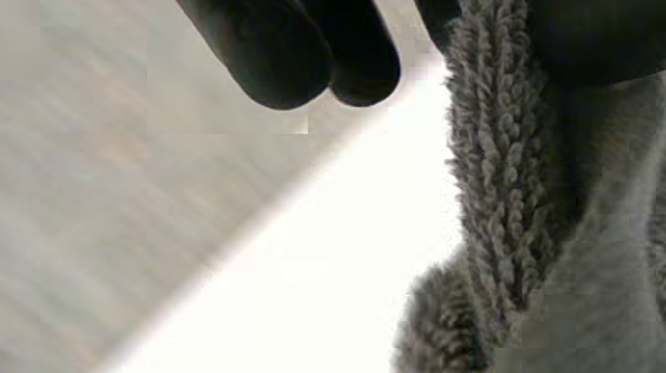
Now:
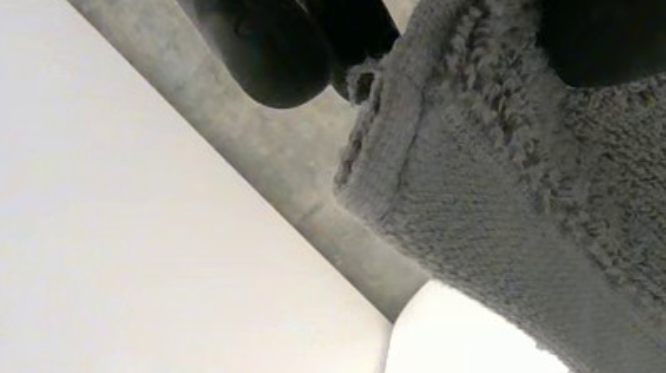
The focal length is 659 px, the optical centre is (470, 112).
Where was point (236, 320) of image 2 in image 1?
out of view
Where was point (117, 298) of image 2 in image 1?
out of view
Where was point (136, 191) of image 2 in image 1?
out of view
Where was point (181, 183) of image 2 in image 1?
out of view
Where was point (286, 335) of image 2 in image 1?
out of view
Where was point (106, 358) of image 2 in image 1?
out of view
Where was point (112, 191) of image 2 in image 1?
out of view
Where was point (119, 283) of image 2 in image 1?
out of view
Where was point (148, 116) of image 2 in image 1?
out of view
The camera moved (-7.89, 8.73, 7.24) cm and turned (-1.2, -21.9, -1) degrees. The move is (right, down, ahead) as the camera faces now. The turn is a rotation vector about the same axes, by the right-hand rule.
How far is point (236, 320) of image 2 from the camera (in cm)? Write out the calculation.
Same point in image 1: out of view, so can't triangulate
Depth ≈ 48.3 cm
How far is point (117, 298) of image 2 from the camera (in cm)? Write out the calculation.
Same point in image 1: out of view, so can't triangulate
Depth ≈ 40.9 cm
